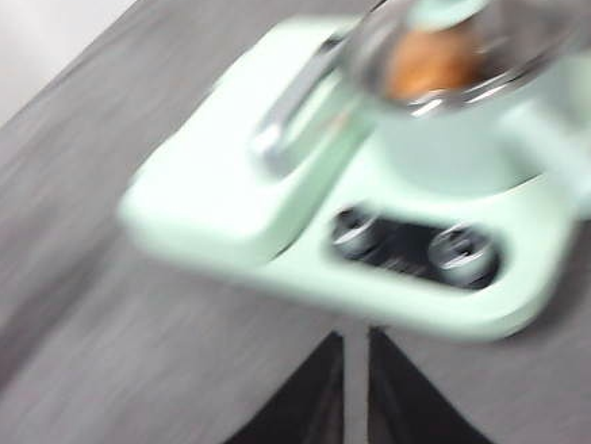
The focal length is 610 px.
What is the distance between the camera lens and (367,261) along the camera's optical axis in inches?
16.54

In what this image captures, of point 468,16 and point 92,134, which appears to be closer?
point 468,16

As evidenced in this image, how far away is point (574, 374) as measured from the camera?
0.37 metres

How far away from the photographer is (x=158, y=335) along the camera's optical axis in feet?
1.75

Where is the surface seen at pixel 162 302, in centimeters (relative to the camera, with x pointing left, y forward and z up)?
(11.6, 55.7, -7.1)

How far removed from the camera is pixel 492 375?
0.39 meters

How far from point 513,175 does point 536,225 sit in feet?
0.13

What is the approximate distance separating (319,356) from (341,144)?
39.0cm

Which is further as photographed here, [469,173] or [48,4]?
[48,4]

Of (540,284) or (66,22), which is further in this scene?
(66,22)

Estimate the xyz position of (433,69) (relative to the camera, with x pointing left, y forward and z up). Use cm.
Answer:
(-9.3, 40.3, 10.3)

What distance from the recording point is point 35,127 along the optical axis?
878 millimetres

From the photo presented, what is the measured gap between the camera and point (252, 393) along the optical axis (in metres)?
0.46

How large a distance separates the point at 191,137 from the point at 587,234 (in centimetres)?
33.8

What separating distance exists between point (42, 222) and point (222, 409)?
370 mm

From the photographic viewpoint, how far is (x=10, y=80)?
157.2cm

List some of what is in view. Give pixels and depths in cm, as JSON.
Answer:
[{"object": "pot", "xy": [451, 141], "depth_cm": 38.2}, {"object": "green cooker", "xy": [303, 240], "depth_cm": 45.8}, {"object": "grey table", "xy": [114, 344], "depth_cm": 54.7}, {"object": "orange-brown potato", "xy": [430, 62], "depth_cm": 40.6}, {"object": "flat griddle cover", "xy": [235, 172], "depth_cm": 49.0}]

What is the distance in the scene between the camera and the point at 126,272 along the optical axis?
603 mm
